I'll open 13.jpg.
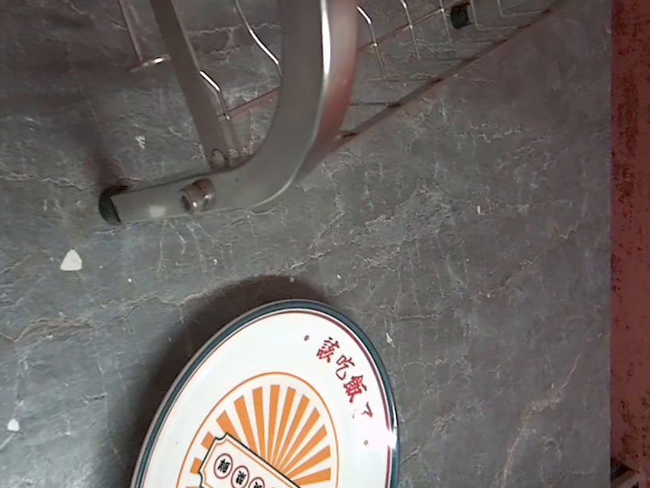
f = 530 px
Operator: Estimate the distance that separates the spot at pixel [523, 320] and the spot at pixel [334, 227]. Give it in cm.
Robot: roughly 25.0 centimeters
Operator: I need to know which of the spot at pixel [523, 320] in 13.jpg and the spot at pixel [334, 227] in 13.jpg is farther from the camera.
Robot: the spot at pixel [523, 320] in 13.jpg
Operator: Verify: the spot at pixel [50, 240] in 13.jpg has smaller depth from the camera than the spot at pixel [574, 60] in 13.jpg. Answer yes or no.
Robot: yes
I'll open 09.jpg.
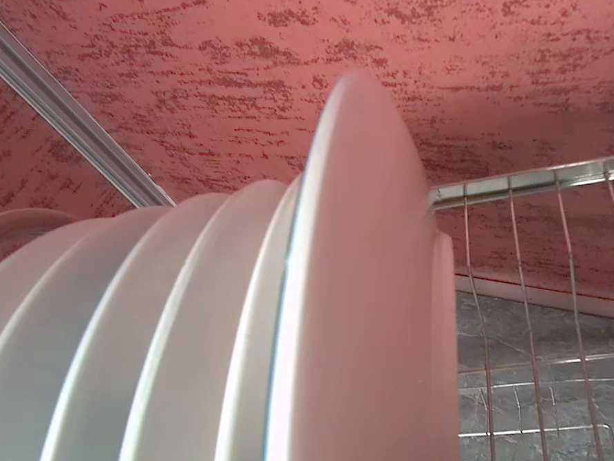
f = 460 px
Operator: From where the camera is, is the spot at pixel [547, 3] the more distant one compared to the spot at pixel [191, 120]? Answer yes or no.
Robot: no
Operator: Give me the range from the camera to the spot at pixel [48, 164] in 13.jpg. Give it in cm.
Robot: roughly 20.1 centimeters
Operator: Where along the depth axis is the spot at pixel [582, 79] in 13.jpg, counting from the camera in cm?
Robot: roughly 59.2 centimeters
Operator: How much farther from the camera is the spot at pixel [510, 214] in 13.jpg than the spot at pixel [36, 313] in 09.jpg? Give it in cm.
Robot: 34.2 centimeters
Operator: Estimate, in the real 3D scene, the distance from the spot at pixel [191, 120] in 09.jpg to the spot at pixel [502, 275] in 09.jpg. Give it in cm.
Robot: roughly 42.4 centimeters
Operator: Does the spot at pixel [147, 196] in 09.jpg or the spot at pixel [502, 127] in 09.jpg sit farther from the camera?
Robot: the spot at pixel [147, 196] in 09.jpg
